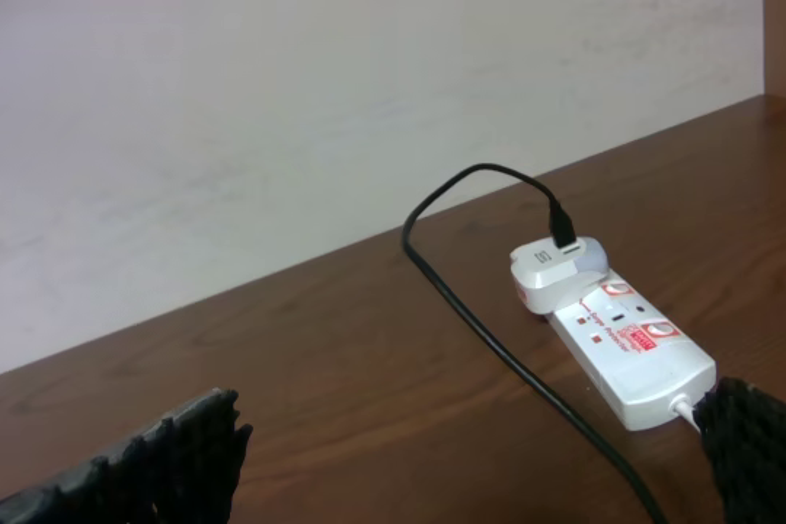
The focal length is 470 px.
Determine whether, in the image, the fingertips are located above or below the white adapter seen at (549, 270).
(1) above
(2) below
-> (2)
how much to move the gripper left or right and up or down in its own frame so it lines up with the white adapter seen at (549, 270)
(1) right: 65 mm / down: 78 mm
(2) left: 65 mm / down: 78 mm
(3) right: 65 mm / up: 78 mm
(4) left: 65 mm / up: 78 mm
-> (1)
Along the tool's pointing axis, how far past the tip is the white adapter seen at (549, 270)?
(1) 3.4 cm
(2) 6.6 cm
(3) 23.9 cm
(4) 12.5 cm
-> (3)
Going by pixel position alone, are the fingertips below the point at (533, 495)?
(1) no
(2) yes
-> (1)
